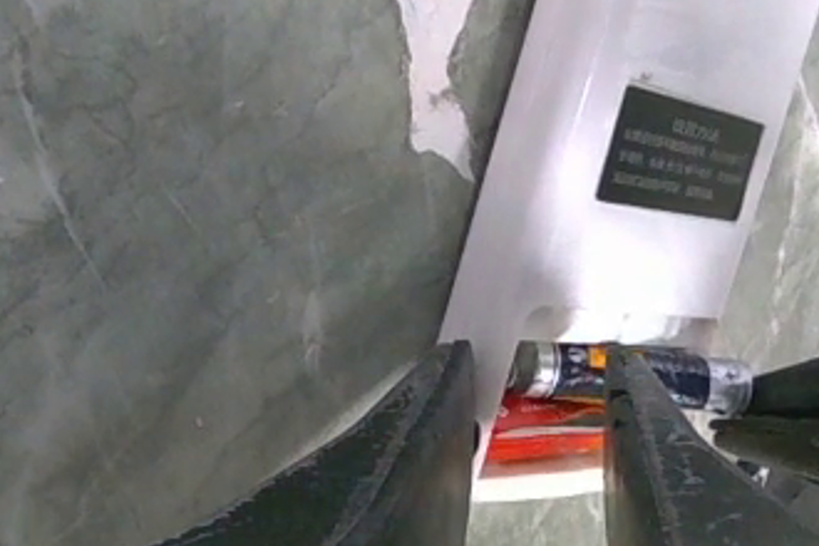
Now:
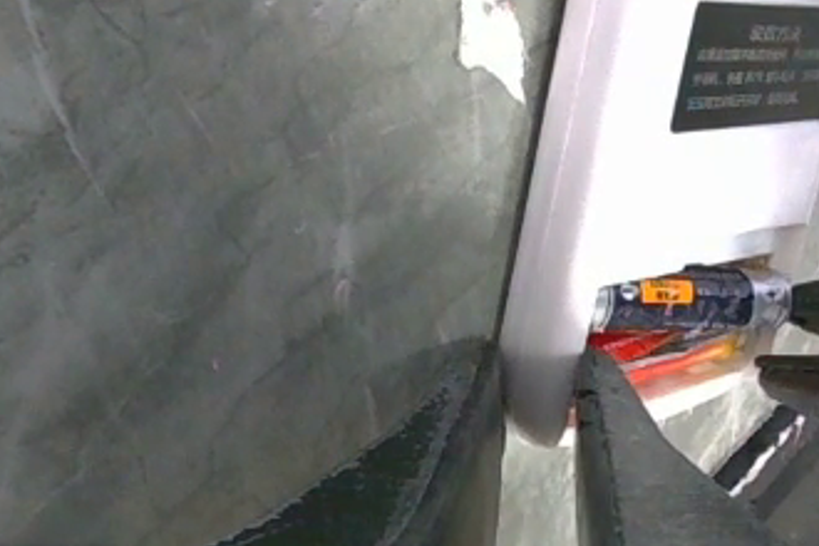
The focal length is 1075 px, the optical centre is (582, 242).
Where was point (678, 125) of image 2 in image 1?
[604, 195]
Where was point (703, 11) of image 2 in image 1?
[631, 94]
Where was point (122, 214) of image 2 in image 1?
[114, 289]
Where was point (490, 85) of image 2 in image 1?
[439, 166]
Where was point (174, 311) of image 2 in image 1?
[161, 374]
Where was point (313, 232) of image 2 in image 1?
[284, 301]
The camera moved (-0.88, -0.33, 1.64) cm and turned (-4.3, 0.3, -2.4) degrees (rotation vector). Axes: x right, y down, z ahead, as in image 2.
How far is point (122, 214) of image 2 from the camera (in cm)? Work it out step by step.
Match in image 1: (114, 289)
Lens distortion: small
With the camera's turn undone = (114, 289) rotated by (4.3, -0.3, 2.4) degrees = (107, 189)
Parallax in y = 189 - 214 = -25 px
Pixels from centre = 189 - 242 = -53 px
Depth = (focal length · move down - pixels from centre · move ahead) / parallax = (1075 · (-0.33) - (-53) · 1.64) / (-25) = (-354.75 - (-86.92)) / (-25) = -267.83 / (-25) = 10.7 cm
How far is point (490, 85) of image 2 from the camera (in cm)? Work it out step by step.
Match in image 1: (439, 166)
Lens distortion: small
With the camera's turn undone = (439, 166) rotated by (4.3, -0.3, 2.4) degrees = (437, 78)
Parallax in x = 437 - 490 = -53 px
Pixels from centre = 437 - 582 = -145 px
Depth = (focal length · move right - pixels from centre · move ahead) / parallax = (1075 · (-0.88) - (-145) · 1.64) / (-53) = (-946 - (-237.8)) / (-53) = -708.2 / (-53) = 13.4 cm
